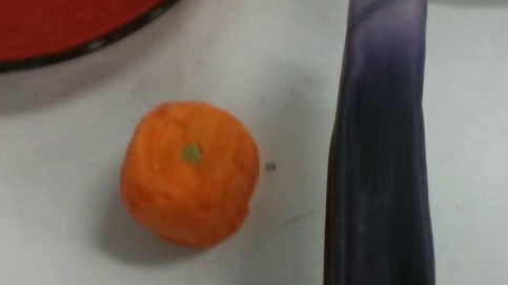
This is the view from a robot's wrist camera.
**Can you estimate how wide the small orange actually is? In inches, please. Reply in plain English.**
I'd put it at 2.2in.

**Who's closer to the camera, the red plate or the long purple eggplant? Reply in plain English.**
The long purple eggplant, I think.

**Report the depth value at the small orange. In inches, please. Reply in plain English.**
9.9in or so.

